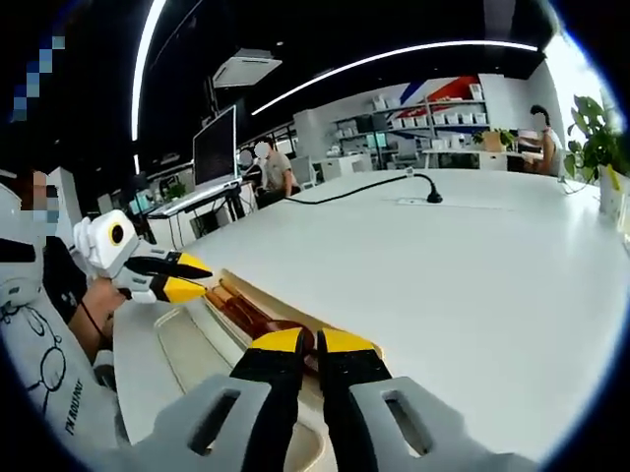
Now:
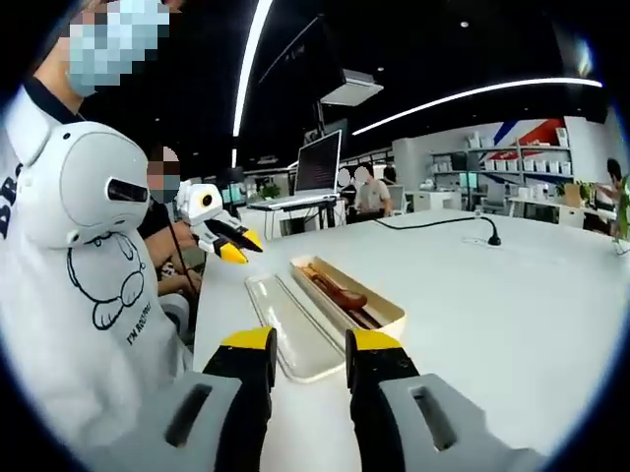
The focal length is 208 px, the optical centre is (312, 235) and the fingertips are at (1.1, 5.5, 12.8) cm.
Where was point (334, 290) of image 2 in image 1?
[259, 322]
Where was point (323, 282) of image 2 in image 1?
[241, 309]
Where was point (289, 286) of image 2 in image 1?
[199, 321]
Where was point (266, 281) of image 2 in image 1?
[173, 321]
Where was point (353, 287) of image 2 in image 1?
[276, 306]
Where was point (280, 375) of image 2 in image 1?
out of view
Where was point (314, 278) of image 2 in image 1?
[228, 305]
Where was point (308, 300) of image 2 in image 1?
[224, 336]
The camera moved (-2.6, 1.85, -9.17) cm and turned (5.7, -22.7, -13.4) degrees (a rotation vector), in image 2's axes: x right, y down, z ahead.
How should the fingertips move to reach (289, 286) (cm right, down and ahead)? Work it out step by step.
Same point in image 1: (199, 321)
Lens distortion: too large to triangulate
Depth ≈ 31.4 cm
Right of the camera ≈ -3.5 cm
Down from the camera ≈ 7.9 cm
From the fingertips = (right, down, depth) - fingertips = (-3.5, 7.9, 31.4) - (1.1, 5.5, 12.8) = (-4.6, 2.4, 18.6) cm
Is that point where the fingertips would close? no
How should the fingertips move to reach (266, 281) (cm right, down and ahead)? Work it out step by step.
Same point in image 1: (173, 321)
Lens distortion: too large to triangulate
Depth ≈ 33.9 cm
Right of the camera ≈ -7.8 cm
Down from the camera ≈ 7.8 cm
From the fingertips = (right, down, depth) - fingertips = (-7.8, 7.8, 33.9) - (1.1, 5.5, 12.8) = (-8.9, 2.3, 21.1) cm
Is that point where the fingertips would close? no
